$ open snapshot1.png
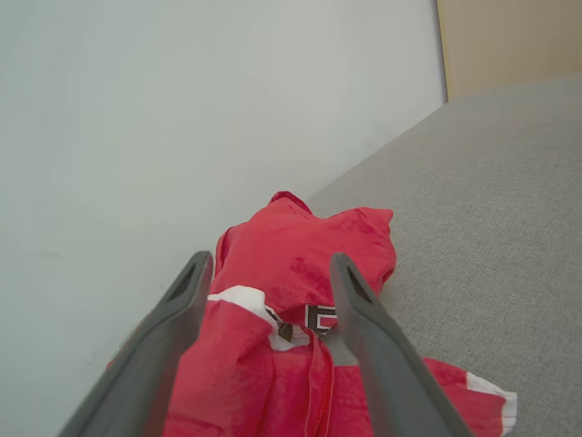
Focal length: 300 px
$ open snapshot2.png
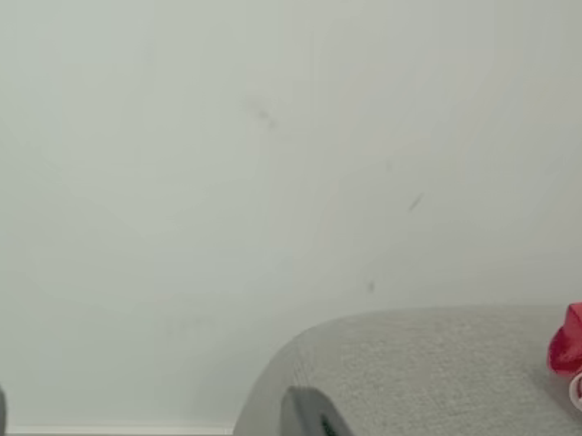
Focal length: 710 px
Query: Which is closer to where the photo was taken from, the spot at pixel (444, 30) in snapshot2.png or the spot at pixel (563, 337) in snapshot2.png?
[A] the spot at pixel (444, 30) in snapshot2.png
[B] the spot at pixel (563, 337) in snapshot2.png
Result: [B]
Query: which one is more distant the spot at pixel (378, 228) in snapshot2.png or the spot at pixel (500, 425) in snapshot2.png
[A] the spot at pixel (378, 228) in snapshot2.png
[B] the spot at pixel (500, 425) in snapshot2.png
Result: [A]
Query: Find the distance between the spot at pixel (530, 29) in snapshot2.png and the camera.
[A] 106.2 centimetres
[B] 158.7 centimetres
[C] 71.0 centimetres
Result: [C]
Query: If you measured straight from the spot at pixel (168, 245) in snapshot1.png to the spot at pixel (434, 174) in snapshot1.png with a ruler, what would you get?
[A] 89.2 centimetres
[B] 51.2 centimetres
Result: [B]
